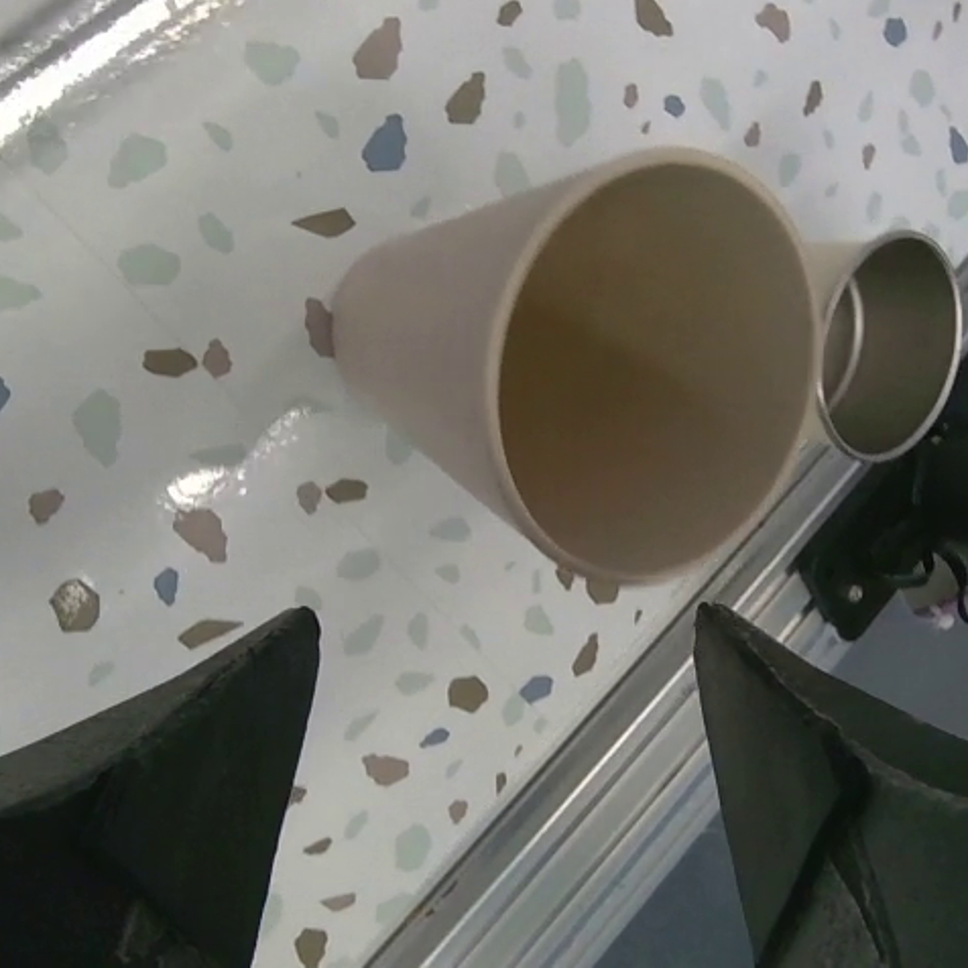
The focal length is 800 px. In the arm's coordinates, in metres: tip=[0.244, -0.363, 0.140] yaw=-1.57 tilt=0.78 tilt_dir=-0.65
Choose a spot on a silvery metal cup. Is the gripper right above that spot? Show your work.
Silvery metal cup: at (885, 344)
Where the gripper would land: (314, 476)
Gap right in the picture ≈ 0.208 m
Gap up in the picture ≈ 0.039 m
Picture right, in the arm's axes = (cos(yaw), sin(yaw)) = (cos(-1.57), sin(-1.57)) = (0.001, -1.000)
Picture up, in the arm's axes = (-sin(yaw), cos(yaw)) = (1.000, 0.001)
Move = gap right * picture right + gap up * picture up = 0.208 * (0.001, -1.000) + 0.039 * (1.000, 0.001) = (0.039, -0.208) m
New position = tip + move = (0.244, -0.363) + (0.039, -0.208) = (0.283, -0.571) m
Distance to move = sqrt(0.039^2 + (-0.208)^2) = 0.212 m
Lined up (within 0.02 m)? 0.212 >= 0.02, so no
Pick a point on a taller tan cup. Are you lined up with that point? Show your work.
Taller tan cup: at (580, 358)
Where the gripper would land: (314, 476)
Gap right in the picture ≈ 0.070 m
Gap up in the picture ≈ 0.038 m
Picture right, in the arm's axes = (cos(yaw), sin(yaw)) = (cos(-1.57), sin(-1.57)) = (0.001, -1.000)
Picture up, in the arm's axes = (-sin(yaw), cos(yaw)) = (1.000, 0.001)
Move = gap right * picture right + gap up * picture up = 0.070 * (0.001, -1.000) + 0.038 * (1.000, 0.001) = (0.038, -0.070) m
New position = tip + move = (0.244, -0.363) + (0.038, -0.070) = (0.282, -0.433) m
Distance to move = sqrt(0.038^2 + (-0.070)^2) = 0.080 m
Lined up (within 0.02 m)? 0.080 >= 0.02, so no
